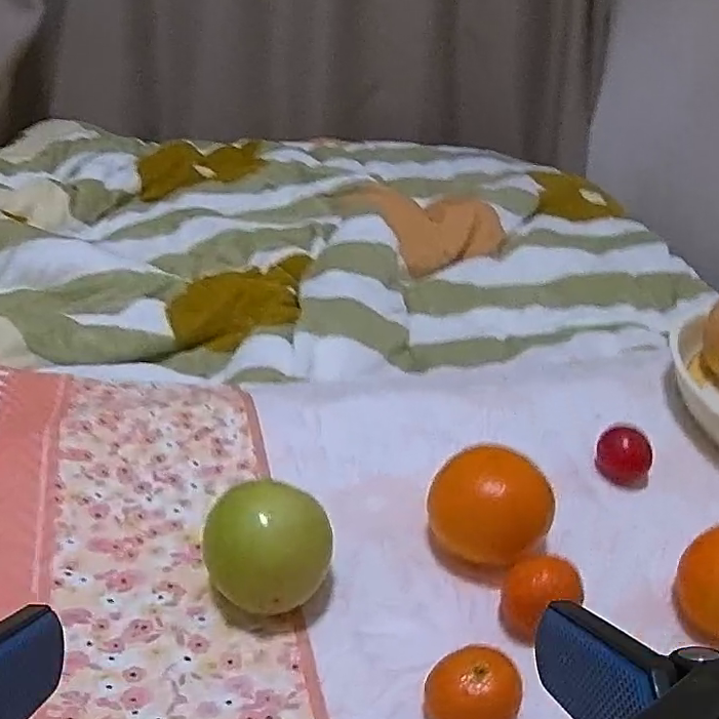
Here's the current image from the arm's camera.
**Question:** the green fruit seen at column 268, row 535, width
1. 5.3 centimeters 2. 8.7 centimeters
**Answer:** 1

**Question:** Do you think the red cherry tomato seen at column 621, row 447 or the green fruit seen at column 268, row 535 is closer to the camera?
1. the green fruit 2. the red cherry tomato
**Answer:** 1

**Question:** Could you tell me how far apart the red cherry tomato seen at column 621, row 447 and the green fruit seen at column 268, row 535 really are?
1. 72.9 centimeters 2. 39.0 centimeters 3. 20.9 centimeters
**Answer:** 3

